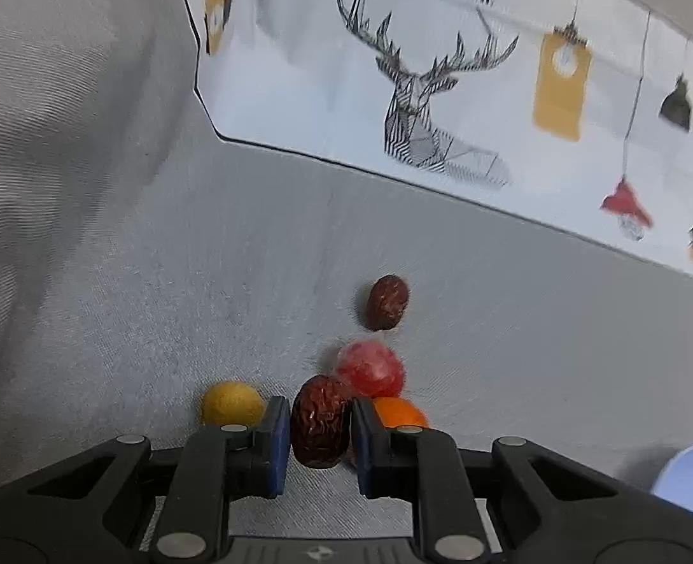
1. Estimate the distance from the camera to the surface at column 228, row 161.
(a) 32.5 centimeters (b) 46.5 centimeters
(a) 32.5 centimeters
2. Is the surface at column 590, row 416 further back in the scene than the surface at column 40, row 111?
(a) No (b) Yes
(b) Yes
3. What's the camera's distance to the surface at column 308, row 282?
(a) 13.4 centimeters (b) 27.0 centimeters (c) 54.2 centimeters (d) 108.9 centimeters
(b) 27.0 centimeters
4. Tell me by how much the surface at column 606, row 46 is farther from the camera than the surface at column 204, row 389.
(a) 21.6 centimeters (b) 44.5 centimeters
(a) 21.6 centimeters
